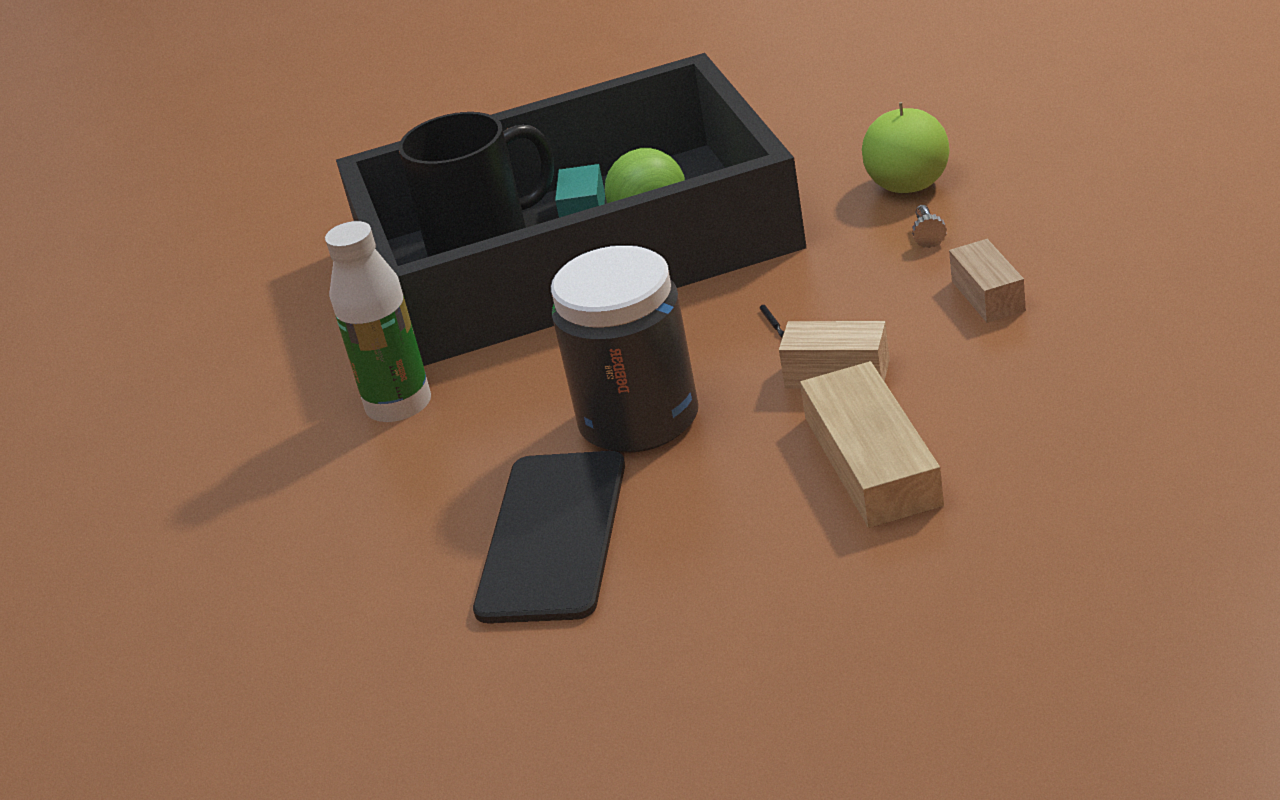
**I'm trying to figure out if point (325,280) or the bottle at (375,326) is closer to the camera. Which?**
bottle at (375,326)

**I'm trying to figure out if point (920,125) or point (569,495) is closer to the camera. Which?**
point (569,495)

**I'm trying to figure out if point (570,363) or point (821,177) is closer to the camera. Which?**
point (570,363)

**Compute the depth of the jar at (624,349) in camera coordinates. (in centimetres) Number only.**
117

**distance from camera to the block at (987,280), in centimetres? Number only.**
127

**Estimate how far from the lens point (336,586) is. (in centimetres) Number only.**
117

**In this picture, how far from the camera is point (571,605), in centimetres? Number only.**
110

